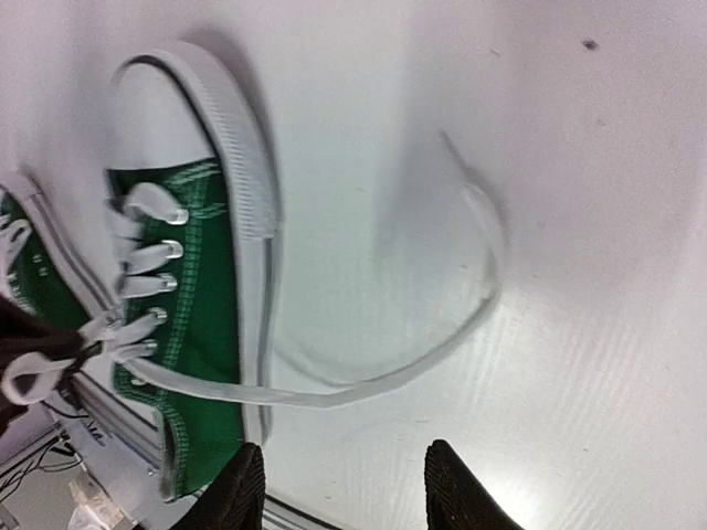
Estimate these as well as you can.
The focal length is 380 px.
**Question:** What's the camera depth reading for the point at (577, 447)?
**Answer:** 14.0 centimetres

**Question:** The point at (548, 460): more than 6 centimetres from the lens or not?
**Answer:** Yes

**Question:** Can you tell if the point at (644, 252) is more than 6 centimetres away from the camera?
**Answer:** Yes

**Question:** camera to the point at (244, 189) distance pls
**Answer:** 14.8 centimetres

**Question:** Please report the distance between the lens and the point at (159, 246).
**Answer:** 15.0 centimetres

